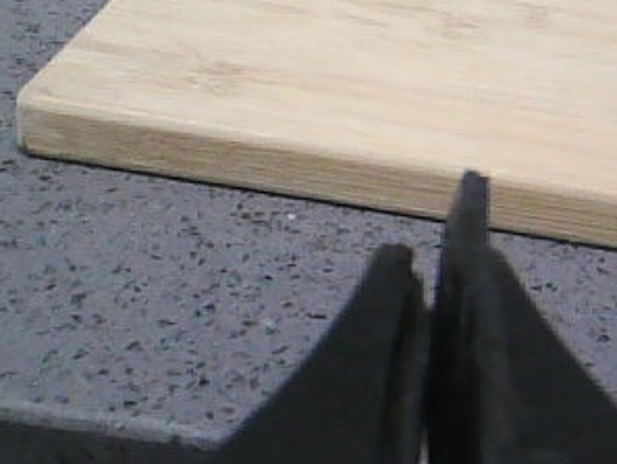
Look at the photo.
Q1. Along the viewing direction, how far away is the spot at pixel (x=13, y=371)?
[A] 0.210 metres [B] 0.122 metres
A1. [A] 0.210 metres

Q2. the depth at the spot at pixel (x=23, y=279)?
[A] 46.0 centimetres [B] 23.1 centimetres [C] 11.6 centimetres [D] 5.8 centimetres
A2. [B] 23.1 centimetres

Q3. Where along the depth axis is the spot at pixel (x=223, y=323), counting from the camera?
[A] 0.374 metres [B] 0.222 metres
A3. [B] 0.222 metres

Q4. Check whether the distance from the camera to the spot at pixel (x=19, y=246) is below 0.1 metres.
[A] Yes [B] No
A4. [B] No

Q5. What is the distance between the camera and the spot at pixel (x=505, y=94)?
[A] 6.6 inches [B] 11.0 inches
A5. [B] 11.0 inches

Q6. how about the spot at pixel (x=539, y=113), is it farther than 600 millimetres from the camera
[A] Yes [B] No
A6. [B] No

